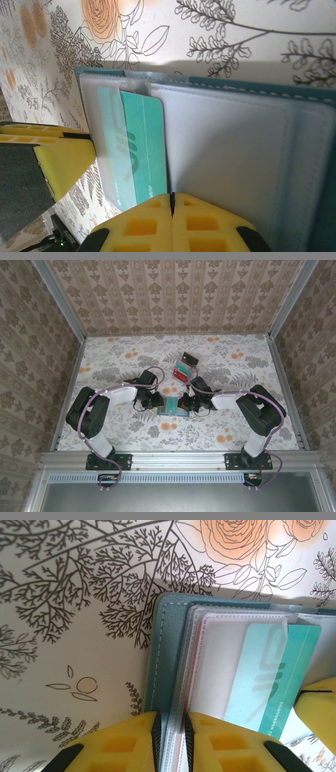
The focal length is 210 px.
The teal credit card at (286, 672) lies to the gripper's right.
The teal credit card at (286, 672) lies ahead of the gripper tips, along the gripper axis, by 2cm.
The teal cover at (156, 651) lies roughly 4cm from the fingertips.
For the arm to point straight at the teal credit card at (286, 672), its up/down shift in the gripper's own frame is 1cm up.
